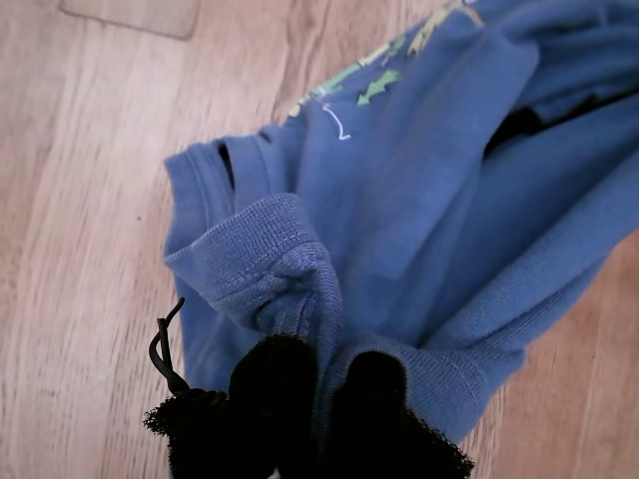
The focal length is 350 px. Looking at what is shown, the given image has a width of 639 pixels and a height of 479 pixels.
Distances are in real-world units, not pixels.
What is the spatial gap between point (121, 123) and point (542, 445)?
14.07 inches

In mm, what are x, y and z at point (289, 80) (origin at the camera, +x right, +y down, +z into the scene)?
(-20, -103, 229)

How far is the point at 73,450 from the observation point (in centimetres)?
21.4

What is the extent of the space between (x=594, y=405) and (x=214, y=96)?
35.0 centimetres

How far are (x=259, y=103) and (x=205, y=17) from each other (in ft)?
0.210

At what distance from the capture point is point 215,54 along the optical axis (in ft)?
0.731

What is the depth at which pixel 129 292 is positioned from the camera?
21.7cm

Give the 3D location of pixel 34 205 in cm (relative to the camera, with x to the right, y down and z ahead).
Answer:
(-17.3, -1.8, 20.8)

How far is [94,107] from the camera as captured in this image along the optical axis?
213 millimetres

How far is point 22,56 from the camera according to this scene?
20.6 cm

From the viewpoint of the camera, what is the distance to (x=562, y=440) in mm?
244

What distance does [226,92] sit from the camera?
224 mm

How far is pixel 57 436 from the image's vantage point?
212 millimetres

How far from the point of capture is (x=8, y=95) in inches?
8.08

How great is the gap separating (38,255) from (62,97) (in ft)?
0.323

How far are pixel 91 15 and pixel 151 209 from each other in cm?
12.6

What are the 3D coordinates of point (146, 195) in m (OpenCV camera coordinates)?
(-0.109, -0.025, 0.217)

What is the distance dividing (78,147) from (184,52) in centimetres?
8.9
